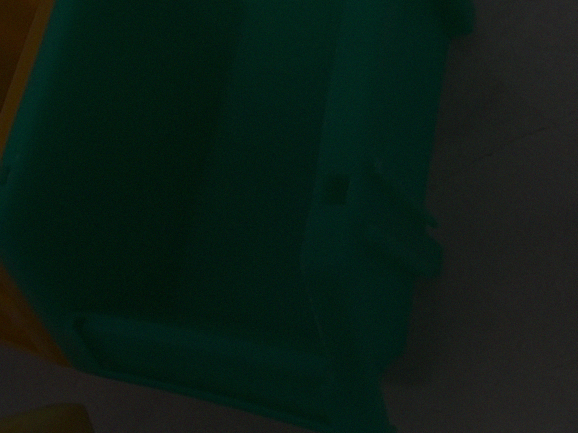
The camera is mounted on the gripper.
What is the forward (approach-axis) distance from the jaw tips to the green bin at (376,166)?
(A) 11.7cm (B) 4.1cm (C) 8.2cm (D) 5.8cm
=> B
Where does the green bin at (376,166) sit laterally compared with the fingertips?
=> 0.3cm right
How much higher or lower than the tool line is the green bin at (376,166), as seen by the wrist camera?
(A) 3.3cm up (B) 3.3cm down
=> A
